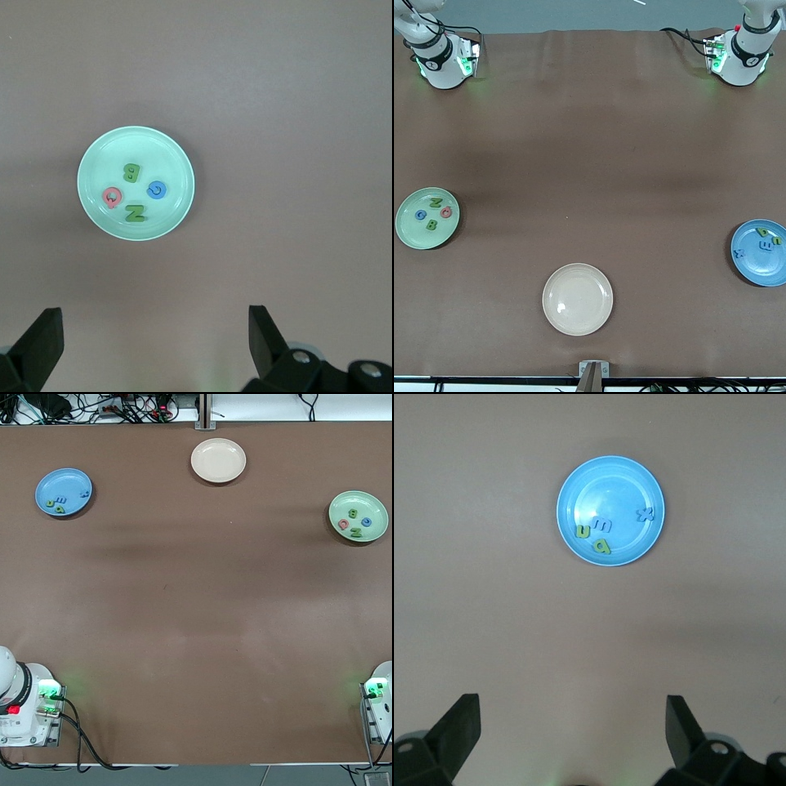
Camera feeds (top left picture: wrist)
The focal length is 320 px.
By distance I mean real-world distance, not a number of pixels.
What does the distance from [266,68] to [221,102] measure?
0.290 feet

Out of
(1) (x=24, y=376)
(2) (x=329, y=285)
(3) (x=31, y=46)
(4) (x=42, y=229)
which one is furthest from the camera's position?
(2) (x=329, y=285)

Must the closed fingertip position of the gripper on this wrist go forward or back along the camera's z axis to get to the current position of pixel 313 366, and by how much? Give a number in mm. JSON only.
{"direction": "back", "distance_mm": 61}

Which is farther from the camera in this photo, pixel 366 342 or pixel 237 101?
pixel 366 342

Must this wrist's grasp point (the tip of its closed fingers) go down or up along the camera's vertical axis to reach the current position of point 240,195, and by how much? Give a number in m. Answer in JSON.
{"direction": "up", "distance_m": 0.061}

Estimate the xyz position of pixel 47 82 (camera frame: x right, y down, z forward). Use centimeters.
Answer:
(-24.6, -18.7, 50.6)

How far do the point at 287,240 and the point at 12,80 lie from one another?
0.553 meters

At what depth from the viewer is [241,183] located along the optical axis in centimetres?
56.3

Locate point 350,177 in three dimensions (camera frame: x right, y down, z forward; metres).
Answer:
(0.272, -0.032, 0.571)

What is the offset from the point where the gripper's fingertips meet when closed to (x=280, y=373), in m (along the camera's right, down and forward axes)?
(0.047, -0.006, -0.064)

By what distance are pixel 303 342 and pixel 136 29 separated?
0.660 m

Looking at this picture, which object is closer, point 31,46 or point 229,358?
point 31,46

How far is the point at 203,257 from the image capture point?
593 millimetres

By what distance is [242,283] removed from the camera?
0.609m

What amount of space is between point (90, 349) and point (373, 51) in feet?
2.462

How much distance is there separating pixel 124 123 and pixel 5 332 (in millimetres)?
488

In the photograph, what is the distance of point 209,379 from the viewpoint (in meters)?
0.659

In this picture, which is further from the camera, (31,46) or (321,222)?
(321,222)

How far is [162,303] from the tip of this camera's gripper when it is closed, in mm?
475

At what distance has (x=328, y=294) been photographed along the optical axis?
0.624m

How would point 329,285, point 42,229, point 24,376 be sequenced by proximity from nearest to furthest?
1. point 24,376
2. point 42,229
3. point 329,285

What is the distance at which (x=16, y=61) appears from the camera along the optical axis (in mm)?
496

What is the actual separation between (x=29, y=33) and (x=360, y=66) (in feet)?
1.757

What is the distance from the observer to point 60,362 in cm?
63.5

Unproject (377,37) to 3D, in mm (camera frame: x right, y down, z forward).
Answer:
(289, -253, 518)

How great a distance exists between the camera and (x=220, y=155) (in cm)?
55.0

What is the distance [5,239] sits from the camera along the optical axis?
565mm
